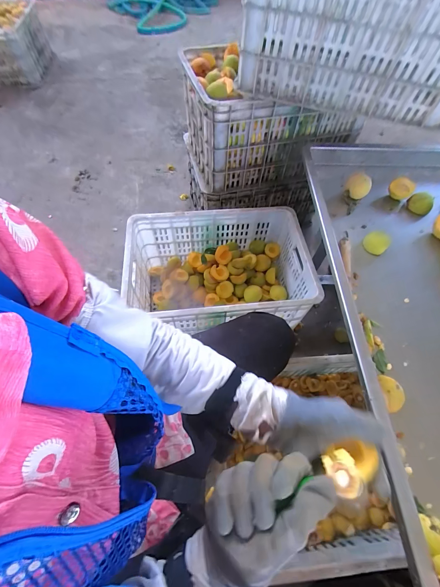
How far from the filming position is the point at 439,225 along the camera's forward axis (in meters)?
0.61

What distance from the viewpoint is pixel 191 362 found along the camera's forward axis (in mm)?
324

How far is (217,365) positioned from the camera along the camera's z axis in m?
0.32

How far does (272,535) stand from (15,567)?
0.19 m

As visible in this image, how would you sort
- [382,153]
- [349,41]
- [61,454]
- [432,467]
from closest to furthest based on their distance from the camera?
1. [61,454]
2. [432,467]
3. [349,41]
4. [382,153]

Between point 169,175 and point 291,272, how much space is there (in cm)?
82.9

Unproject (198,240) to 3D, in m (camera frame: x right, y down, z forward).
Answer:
(-0.077, -0.190, 0.936)

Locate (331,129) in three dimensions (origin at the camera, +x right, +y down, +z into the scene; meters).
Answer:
(0.336, -0.493, 0.782)

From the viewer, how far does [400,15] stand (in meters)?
0.46

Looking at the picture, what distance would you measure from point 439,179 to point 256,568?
1006 millimetres

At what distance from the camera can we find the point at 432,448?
415 mm

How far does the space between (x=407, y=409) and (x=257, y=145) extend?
29.54 inches

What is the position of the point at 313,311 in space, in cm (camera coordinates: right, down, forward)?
(34.4, 6.6, 96.2)

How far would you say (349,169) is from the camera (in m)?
0.78

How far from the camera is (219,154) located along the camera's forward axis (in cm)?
76.9

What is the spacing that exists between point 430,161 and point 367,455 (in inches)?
33.47

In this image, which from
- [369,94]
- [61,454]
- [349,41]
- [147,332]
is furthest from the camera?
[369,94]

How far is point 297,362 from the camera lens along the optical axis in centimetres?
59.7

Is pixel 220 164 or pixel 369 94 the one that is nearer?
pixel 369 94

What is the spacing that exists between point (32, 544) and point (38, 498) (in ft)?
0.10

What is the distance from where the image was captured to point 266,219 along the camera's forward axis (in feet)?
2.90

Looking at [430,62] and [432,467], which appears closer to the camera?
[432,467]

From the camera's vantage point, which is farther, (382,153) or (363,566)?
(382,153)
